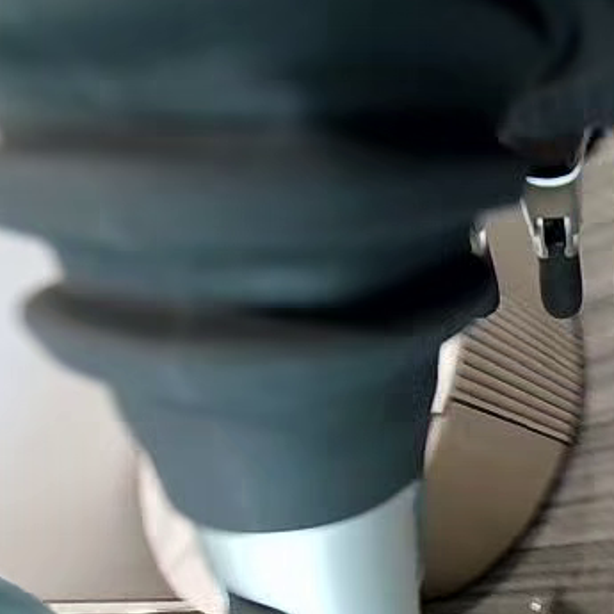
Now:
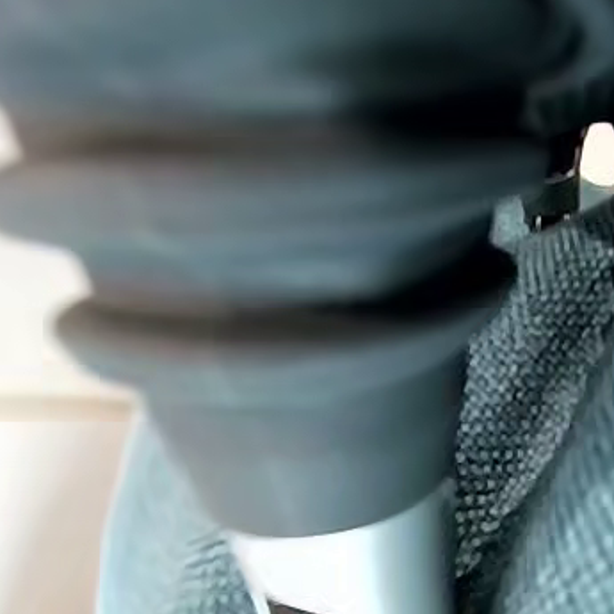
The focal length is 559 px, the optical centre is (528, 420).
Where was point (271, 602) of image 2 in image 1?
on the gripper
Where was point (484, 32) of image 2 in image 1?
on the gripper
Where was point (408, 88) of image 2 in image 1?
on the gripper
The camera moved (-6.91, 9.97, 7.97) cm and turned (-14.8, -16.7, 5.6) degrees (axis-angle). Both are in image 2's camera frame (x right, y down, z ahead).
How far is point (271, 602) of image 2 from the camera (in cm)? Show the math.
In image 1: it moves with the camera, so can't triangulate
Depth by eye: about 6.5 cm
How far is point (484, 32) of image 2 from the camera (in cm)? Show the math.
In image 1: it moves with the camera, so can't triangulate
Depth by eye: about 4.6 cm
